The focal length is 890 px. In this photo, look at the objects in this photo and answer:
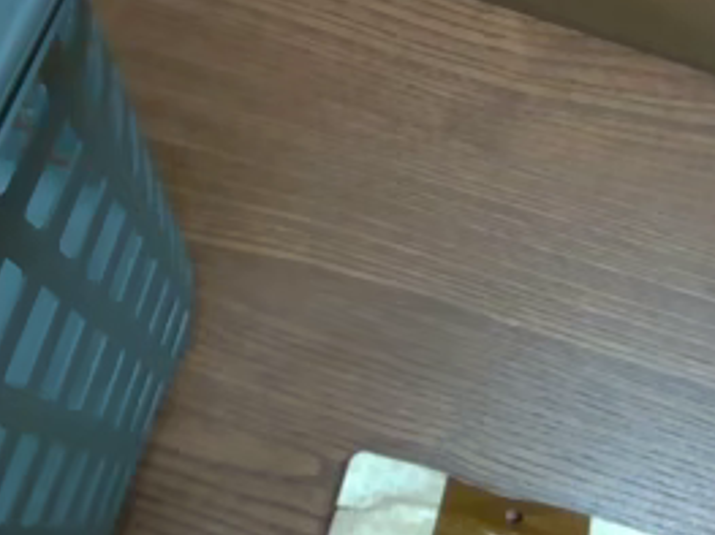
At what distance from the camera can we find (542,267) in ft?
1.40

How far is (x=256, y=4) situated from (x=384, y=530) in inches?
11.01

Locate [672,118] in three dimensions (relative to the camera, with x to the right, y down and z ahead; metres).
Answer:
(0.163, -0.077, 0.447)

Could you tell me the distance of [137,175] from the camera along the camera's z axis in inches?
11.64

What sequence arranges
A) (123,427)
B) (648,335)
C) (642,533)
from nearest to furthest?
(123,427)
(642,533)
(648,335)

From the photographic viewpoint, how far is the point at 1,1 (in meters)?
0.17

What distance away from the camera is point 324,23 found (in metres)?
0.48

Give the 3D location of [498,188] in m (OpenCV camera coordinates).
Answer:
(0.072, -0.039, 0.442)

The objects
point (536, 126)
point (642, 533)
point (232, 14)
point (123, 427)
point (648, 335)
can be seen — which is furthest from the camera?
point (232, 14)

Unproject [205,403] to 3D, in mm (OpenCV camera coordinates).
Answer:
(-69, 64, 420)

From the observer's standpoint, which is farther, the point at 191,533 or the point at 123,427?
the point at 191,533

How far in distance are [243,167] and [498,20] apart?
15.3 centimetres

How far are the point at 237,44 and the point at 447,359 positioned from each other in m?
0.20

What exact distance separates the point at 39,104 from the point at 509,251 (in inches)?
10.21

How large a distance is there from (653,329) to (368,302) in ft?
0.46

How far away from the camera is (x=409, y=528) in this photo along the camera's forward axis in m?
0.37

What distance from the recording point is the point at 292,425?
0.41 metres

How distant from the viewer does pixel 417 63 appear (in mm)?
468

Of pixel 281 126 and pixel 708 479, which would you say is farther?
pixel 281 126

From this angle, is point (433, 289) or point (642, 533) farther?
point (433, 289)

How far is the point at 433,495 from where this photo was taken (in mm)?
379

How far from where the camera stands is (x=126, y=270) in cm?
31.0

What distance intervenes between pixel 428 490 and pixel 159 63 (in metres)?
0.26
